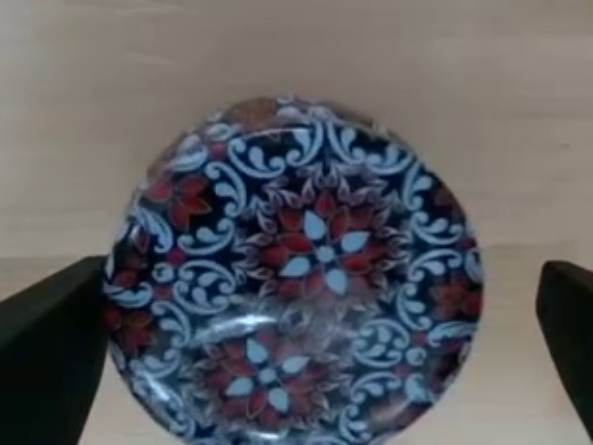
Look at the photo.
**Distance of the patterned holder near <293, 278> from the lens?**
About 9.6 centimeters.

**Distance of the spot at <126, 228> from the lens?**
About 9.4 centimeters.

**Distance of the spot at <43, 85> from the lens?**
About 12.2 centimeters.

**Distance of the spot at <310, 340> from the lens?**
About 10.1 centimeters.

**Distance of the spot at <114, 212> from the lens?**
About 13.3 centimeters.

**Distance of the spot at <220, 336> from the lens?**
About 9.9 centimeters.

